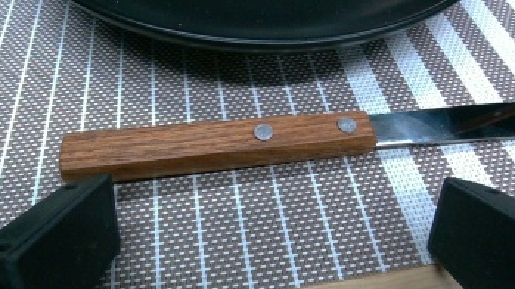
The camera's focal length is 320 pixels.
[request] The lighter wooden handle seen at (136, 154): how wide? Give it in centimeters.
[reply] 1.4 cm
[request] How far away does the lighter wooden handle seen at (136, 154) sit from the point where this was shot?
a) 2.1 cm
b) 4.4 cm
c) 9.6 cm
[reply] c
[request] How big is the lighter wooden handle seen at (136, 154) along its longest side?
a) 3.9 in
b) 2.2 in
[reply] a
